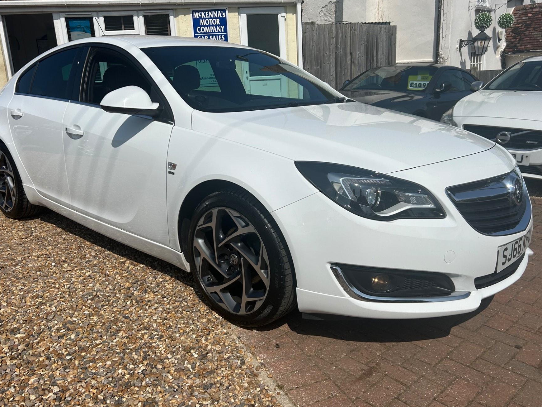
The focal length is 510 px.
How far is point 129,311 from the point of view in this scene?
128 inches

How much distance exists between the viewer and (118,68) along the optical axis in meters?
3.67

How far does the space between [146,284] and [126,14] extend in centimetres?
779

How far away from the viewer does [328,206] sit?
8.18 ft

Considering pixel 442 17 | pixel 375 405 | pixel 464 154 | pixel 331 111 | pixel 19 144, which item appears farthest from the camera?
pixel 442 17

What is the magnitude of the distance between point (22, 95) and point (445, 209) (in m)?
3.79

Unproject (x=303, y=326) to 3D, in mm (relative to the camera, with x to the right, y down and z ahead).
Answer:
(195, 739, 3129)

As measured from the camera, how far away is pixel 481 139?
3310 millimetres

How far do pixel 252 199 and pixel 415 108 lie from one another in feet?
20.3

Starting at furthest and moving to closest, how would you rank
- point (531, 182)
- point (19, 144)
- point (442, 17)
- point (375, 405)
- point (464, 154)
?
point (442, 17), point (531, 182), point (19, 144), point (464, 154), point (375, 405)

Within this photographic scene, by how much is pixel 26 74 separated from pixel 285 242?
337cm

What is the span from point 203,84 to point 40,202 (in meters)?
1.98

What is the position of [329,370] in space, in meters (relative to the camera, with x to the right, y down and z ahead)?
(0.30, 0.87, 2.70)

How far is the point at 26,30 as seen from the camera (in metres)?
13.9

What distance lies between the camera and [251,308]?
294 centimetres

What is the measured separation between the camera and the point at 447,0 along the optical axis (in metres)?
17.4

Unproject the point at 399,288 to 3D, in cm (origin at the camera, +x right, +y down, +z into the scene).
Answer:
(64, 42, 259)

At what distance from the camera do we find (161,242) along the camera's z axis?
10.9 ft

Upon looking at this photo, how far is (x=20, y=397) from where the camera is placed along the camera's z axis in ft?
8.06

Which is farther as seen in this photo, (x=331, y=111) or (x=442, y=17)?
(x=442, y=17)

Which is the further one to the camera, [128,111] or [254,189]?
[128,111]

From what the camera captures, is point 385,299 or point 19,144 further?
point 19,144

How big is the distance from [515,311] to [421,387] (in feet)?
3.77
